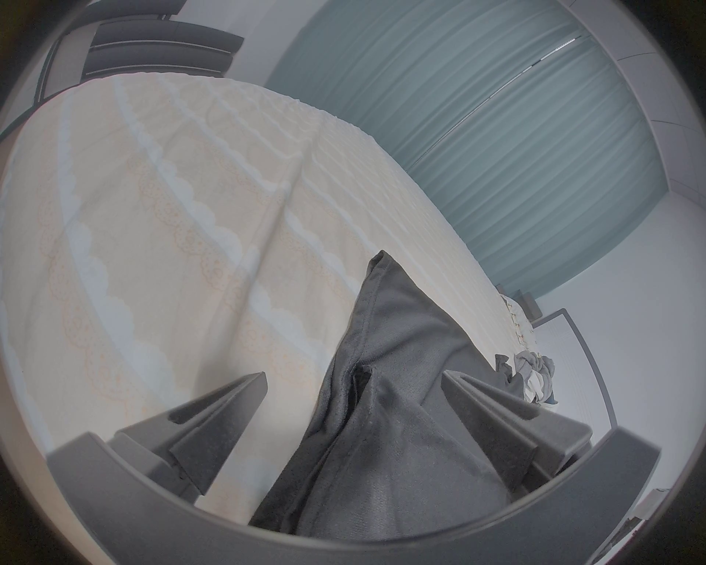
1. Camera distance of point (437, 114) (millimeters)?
1038 millimeters
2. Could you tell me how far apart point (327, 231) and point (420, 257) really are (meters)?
0.210 meters
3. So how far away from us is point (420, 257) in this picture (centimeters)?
33.8 centimeters
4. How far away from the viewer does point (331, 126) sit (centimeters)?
49.0 centimeters
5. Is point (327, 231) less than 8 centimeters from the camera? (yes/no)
no
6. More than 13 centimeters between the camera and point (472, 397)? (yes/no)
no
